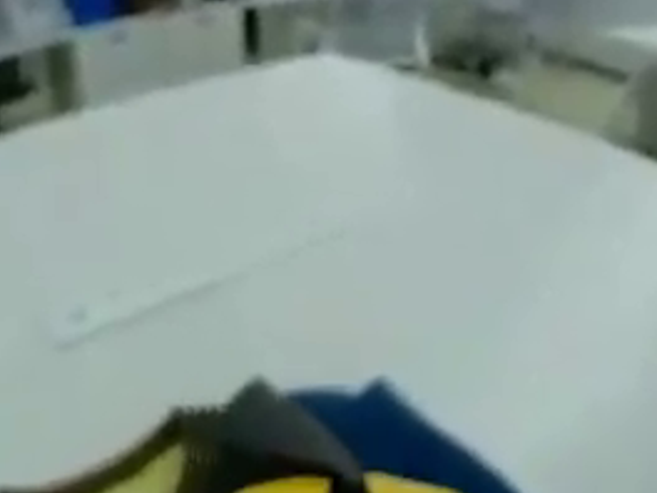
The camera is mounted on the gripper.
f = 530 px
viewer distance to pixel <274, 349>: 0.36 m.
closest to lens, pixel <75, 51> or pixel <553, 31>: Pixel <75, 51>.
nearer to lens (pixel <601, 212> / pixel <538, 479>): Pixel <538, 479>.
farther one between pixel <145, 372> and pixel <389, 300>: Pixel <389, 300>.
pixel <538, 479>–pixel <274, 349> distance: 0.19 m.
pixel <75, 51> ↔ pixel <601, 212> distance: 2.07 m.
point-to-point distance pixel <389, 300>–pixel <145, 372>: 0.19 m.
